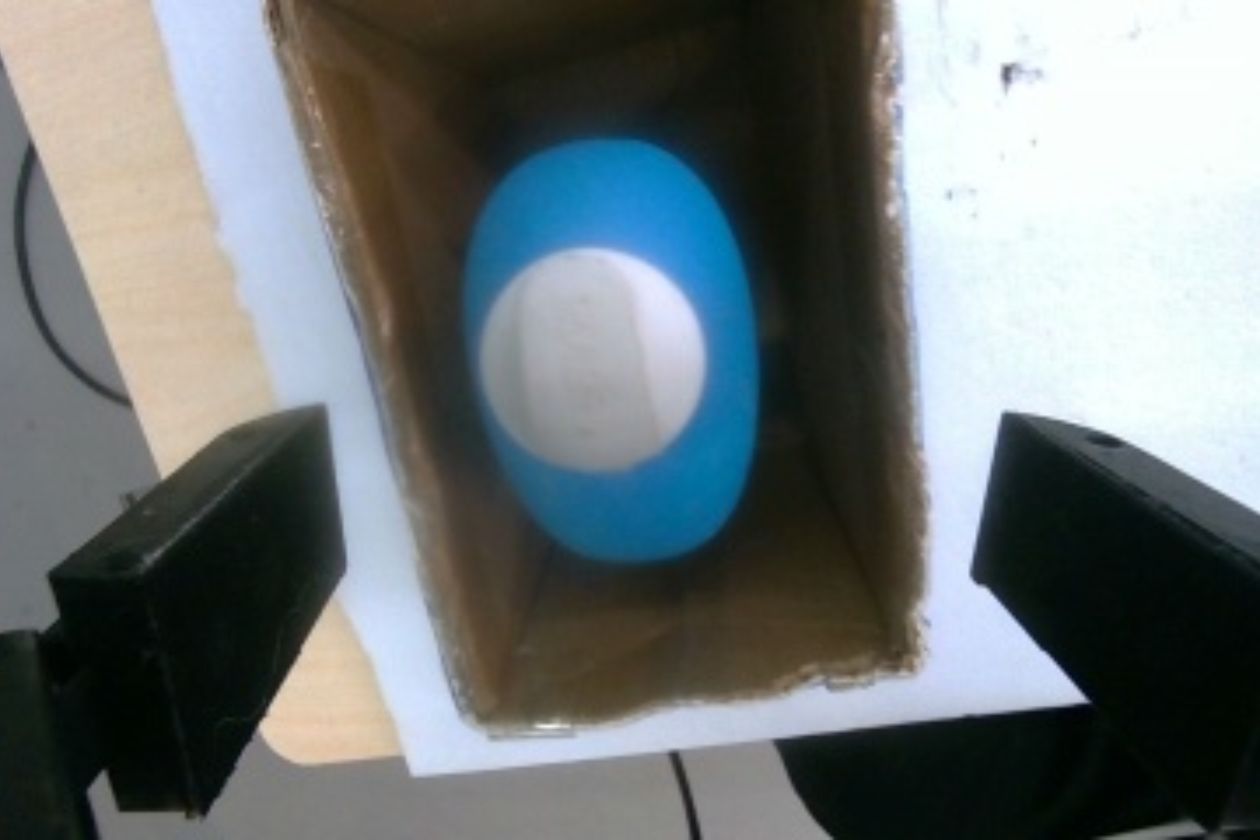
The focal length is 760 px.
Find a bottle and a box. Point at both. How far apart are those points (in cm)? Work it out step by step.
Bottle: pixel (610, 372), depth ~ 10.4 cm
Box: pixel (869, 351), depth ~ 13.9 cm
Offset in the image plane ~ 4.9 cm
Depth offset = 13.9 - 10.4 = 3.5 cm
Distance = sqrt(offset in the image plane**2 + depth offset**2) = sqrt(4.9**2 + 3.5**2) = 6.0 cm
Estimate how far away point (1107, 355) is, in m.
0.28
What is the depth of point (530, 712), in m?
0.17
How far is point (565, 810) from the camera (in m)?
1.18
